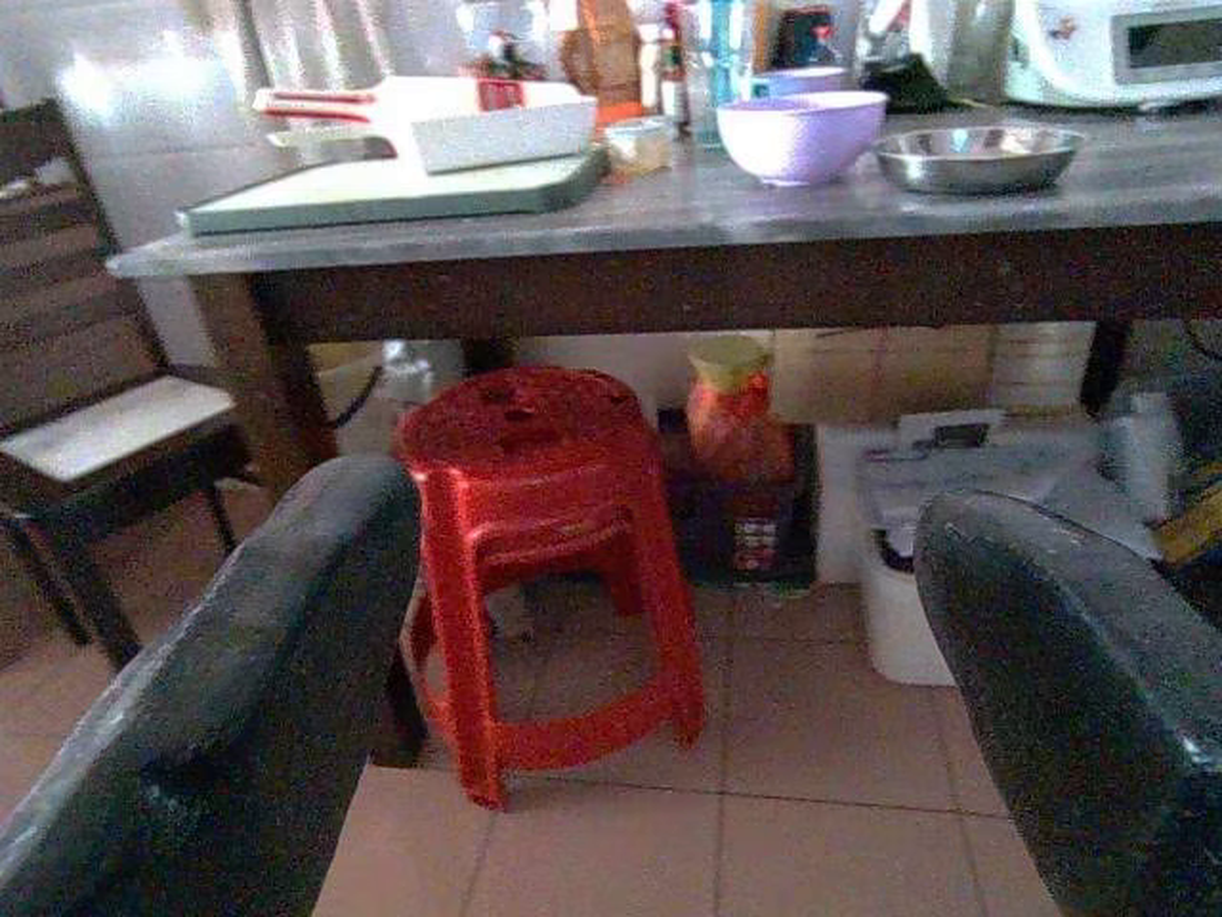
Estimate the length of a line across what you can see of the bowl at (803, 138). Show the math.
Actual span ≈ 12.4 cm
Edges: (724, 145), (878, 133)
Apparent span = √((878 − 724)² + (145 − 133)²) = 154 px
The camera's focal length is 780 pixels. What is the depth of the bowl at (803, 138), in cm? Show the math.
Distance from the camera = focal length × actual span ÷ apparent span = 780 × 12.4 ÷ 154 = 62.8 cm
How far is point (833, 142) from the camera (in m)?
0.61
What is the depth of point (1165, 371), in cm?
116.3
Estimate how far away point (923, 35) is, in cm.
101.1
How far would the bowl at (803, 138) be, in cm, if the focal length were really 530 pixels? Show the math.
Distance from the camera = focal length × actual span ÷ apparent span = 530 × 12.4 ÷ 154 = 42.7 cm
